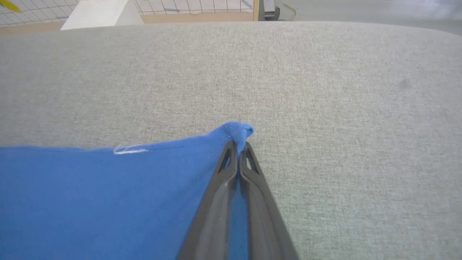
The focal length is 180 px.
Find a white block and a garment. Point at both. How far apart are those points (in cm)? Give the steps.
White block: pixel (96, 13), depth ≈ 61.1 cm
Garment: pixel (98, 204), depth ≈ 12.3 cm
Difference across the image ≈ 61.0 cm
Depth difference = 61.1 − 12.3 = 48.8 cm
Straight-line distance = √(difference across the image² + depth difference²) = √(61.0² + 48.8²) = 78.1 cm
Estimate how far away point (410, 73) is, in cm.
17.6
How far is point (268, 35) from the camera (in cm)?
21.0
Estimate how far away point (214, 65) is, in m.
0.19
